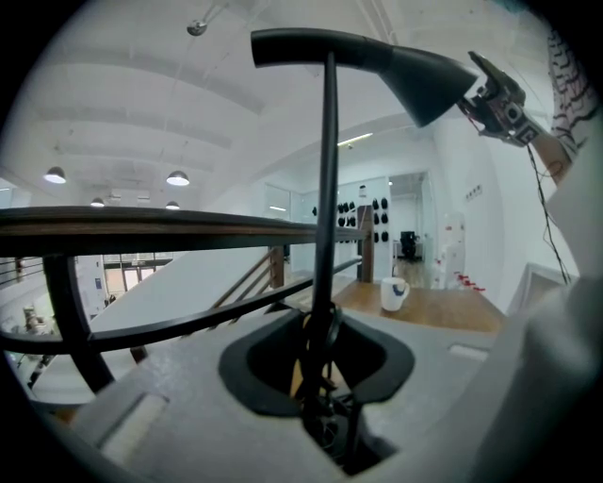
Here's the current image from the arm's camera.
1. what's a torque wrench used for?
it's used to tighten bolts or nuts to a specific amount of torque.
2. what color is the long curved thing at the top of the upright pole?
it's black.
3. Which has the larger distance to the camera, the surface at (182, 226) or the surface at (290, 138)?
the surface at (290, 138)
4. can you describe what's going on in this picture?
it's a fisheye view of a bright white indoor space with a high ceiling, hanging lights and a railing on the left. a tall black pole with a curved, flared piece on top stands in the middle, and a mechanical hand with wires reaches in from the upper right. further back there's a wooden surface with a cup on it and a wall with rows of dark items.
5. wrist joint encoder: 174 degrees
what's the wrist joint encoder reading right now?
the wrist joint encoder reads 174 degrees.
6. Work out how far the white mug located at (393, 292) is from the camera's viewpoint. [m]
0.43 metres
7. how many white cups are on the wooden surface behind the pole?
there's one white cup there.
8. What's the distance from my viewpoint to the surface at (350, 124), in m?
1.47 metres
